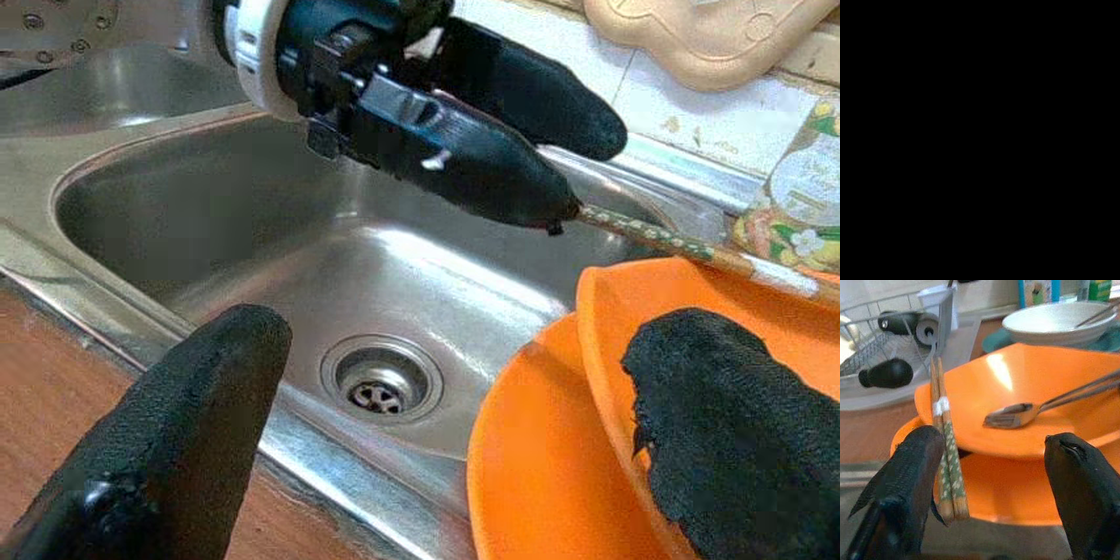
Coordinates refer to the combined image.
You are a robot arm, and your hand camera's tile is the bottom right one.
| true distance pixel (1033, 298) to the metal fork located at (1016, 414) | 17.8 in |
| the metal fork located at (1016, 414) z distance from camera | 9.6 in |
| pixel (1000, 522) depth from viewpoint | 6.1 in |
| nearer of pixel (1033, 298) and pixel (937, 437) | pixel (937, 437) |
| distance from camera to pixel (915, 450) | 3.0 in |
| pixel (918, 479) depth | 2.6 in |
